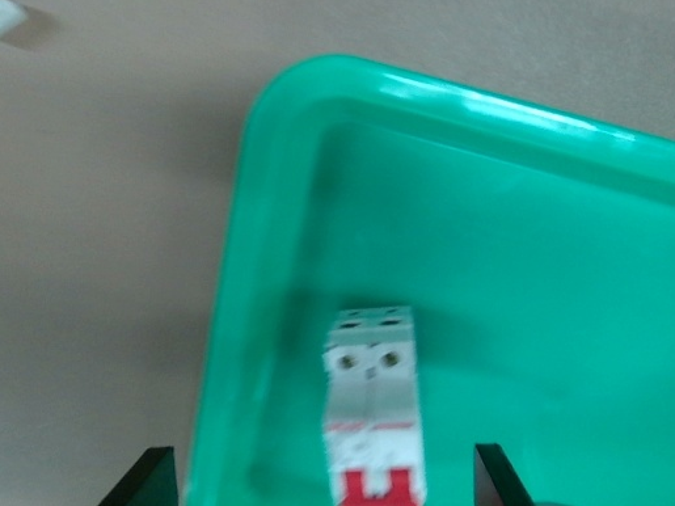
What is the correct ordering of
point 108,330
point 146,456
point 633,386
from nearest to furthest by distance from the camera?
point 146,456
point 633,386
point 108,330

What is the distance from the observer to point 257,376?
0.256 metres

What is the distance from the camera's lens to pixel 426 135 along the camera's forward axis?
21.4cm

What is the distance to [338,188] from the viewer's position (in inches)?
8.92

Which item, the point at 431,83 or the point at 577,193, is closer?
the point at 431,83

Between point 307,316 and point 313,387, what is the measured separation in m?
0.040

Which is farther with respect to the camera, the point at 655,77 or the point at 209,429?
the point at 209,429

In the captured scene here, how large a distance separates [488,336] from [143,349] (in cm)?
17.7

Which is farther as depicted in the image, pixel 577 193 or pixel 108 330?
pixel 108 330

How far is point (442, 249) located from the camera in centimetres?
22.8

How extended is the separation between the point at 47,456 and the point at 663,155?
13.91 inches

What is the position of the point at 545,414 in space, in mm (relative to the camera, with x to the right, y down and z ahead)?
(104, 81, 245)

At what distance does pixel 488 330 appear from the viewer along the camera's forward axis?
237mm

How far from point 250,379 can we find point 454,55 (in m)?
0.175

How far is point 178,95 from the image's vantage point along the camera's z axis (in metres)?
0.227

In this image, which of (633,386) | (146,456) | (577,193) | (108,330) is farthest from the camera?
(108,330)

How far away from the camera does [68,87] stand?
23.3 cm

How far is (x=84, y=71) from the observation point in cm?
23.0

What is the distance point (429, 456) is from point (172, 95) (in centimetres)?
21.7

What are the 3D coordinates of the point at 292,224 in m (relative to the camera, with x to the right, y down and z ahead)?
(-0.020, -0.013, 0.232)

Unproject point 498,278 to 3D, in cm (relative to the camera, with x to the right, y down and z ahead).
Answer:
(7.4, 1.2, 22.8)

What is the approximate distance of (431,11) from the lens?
203 millimetres

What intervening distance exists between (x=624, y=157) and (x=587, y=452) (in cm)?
15.1
